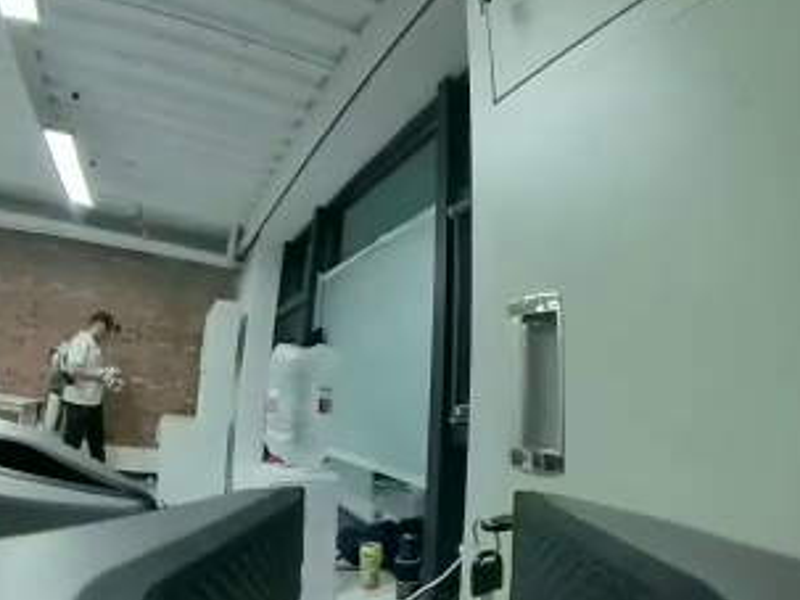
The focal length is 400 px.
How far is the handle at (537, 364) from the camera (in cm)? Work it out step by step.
Actual size ≈ 10.8 cm
Edge pixels: (537, 294), (537, 471)
Size in pixels = 471 − 294 = 177 px
Depth = focal length × actual size ÷ size in pixels = 400 × 10.8 ÷ 177 = 24.4 cm
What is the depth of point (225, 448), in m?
3.339
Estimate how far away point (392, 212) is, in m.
2.330
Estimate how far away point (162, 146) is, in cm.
272.4
